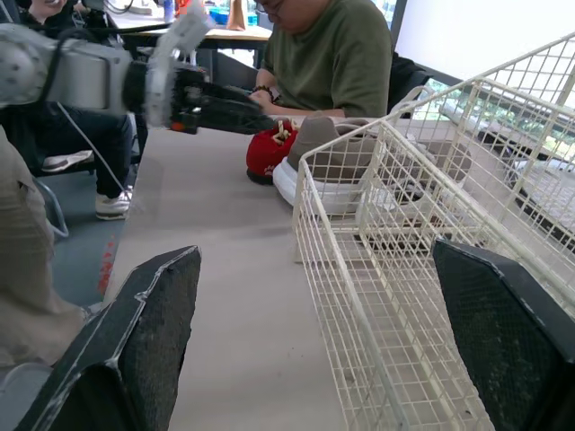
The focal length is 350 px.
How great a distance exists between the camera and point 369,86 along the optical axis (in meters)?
0.862

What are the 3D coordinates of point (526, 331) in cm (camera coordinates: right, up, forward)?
(4.3, -2.0, 6.3)

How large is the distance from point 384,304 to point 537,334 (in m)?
0.247

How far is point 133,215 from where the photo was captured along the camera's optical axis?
373 mm

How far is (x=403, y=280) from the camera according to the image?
0.323m

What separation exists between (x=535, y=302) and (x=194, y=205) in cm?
37.4

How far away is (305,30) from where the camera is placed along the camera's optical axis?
0.921 meters

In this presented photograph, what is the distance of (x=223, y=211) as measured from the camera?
0.399 m

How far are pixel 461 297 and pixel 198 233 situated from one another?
30.6 centimetres

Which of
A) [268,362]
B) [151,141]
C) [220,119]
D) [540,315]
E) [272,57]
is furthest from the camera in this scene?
[272,57]

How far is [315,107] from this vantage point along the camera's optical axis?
98.9 cm

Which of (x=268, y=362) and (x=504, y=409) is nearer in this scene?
(x=504, y=409)

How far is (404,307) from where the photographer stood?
0.295m

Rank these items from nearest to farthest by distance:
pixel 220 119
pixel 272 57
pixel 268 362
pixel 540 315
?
1. pixel 540 315
2. pixel 268 362
3. pixel 220 119
4. pixel 272 57

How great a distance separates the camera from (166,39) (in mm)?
317

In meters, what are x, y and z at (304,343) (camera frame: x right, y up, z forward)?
(0.011, -0.092, 0.261)

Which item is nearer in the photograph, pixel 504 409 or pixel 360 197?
pixel 504 409

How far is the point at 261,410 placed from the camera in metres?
0.217

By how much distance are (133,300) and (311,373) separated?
0.202m

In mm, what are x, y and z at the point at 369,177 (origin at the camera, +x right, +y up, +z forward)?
(81, 42, 353)

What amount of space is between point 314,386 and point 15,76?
346mm
